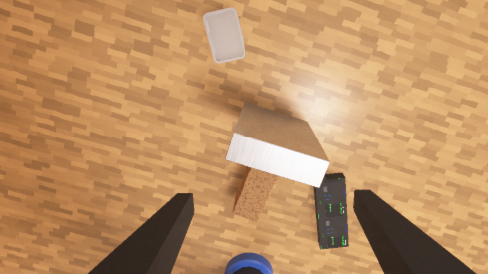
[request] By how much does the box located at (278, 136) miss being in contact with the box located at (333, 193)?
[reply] 2.7 inches
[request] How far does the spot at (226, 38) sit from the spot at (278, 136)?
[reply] 7.0 inches
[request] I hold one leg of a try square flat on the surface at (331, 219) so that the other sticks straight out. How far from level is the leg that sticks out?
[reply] 90 degrees
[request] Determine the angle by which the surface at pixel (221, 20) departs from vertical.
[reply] 90 degrees
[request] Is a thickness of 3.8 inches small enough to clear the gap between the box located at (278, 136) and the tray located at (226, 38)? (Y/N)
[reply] N
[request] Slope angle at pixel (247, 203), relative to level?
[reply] 0 degrees
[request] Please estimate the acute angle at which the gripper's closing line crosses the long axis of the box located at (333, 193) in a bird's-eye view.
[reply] 84 degrees
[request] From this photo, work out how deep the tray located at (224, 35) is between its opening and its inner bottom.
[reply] 0.4 inches
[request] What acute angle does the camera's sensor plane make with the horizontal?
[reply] 19 degrees
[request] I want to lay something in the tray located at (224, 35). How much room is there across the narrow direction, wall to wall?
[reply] 1.6 inches
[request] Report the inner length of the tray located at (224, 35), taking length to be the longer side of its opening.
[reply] 2.5 inches
